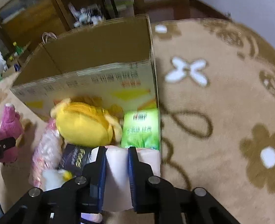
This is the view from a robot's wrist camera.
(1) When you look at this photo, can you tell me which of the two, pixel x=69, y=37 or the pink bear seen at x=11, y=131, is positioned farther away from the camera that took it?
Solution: Pixel x=69, y=37
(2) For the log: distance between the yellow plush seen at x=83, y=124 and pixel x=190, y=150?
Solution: 15.4 centimetres
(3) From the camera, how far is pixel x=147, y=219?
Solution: 16.4 centimetres
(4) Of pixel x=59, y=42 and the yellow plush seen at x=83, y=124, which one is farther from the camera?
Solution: Pixel x=59, y=42
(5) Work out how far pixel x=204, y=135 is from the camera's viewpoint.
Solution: 21.0 centimetres
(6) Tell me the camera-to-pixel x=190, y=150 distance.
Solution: 20.4 centimetres
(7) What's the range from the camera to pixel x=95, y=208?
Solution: 6.0 centimetres
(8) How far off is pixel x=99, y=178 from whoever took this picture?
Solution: 7.6 centimetres
